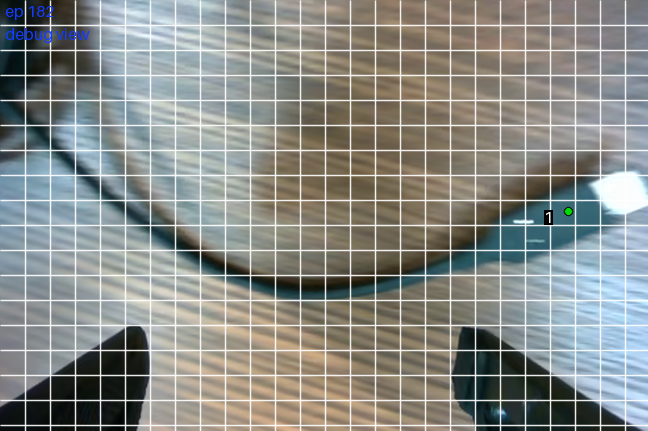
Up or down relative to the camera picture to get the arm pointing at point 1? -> Going by the hand-eye camera, the hand must shift toward point 1 up.
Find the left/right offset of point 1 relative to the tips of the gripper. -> The left/right gap between the gripper fingers and point 1 measures 5.6 cm right.
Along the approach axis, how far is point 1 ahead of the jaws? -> Looking down the gripper's axis, the fingertips are behind point 1 by 1.2 cm.
